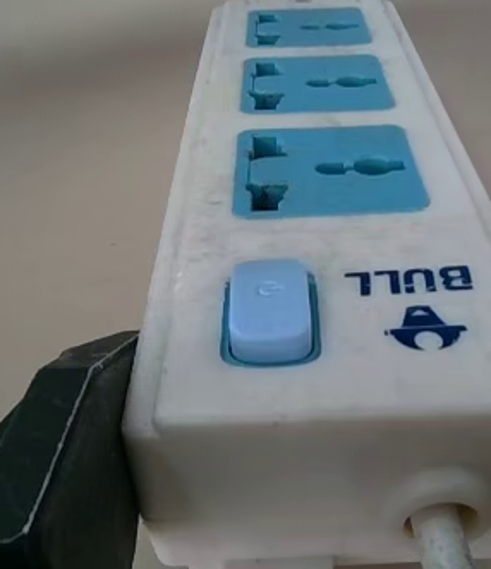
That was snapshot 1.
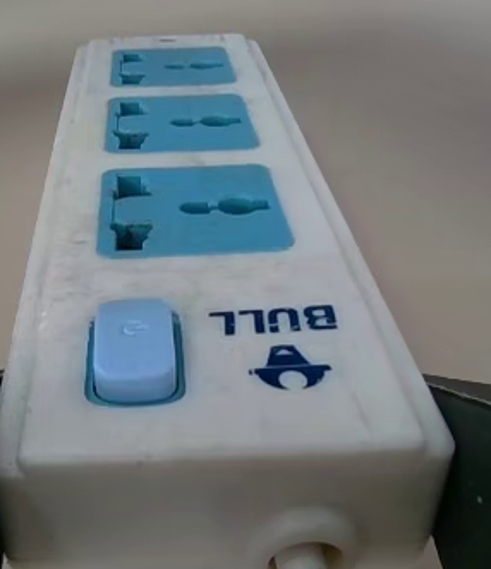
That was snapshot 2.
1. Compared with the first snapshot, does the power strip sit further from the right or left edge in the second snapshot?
right
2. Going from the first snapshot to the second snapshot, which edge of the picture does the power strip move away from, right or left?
right
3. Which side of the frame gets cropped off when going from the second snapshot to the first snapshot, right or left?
right
